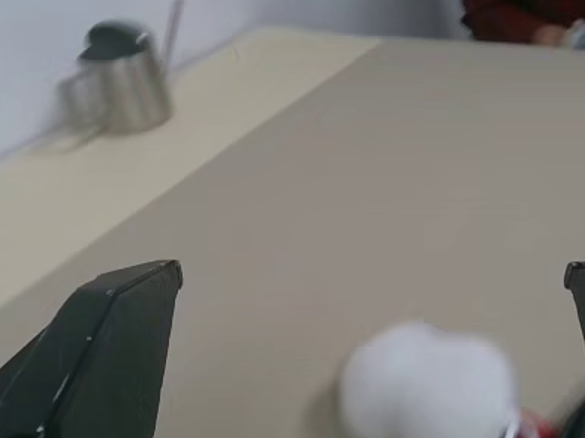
Measured from the camera, point (41, 265) sits behind point (320, 395) by 14.1 centimetres.
Point (264, 115) appears at a camera distance of 56.5 centimetres.
The direct distance between point (401, 381) and point (320, 395) works out to 5.5 centimetres.
Relative to the camera, point (154, 331) sits at a depth of 9.0 centimetres.
The depth of point (401, 381) is 22.7 centimetres.
Going straight from point (41, 265) to point (129, 316) covers 36.2 centimetres.
From the camera's viewpoint, the closer of point (129, 316) and point (497, 361) is point (129, 316).
The real-world distance between point (264, 115) and point (154, 331) is approximately 48.8 centimetres.
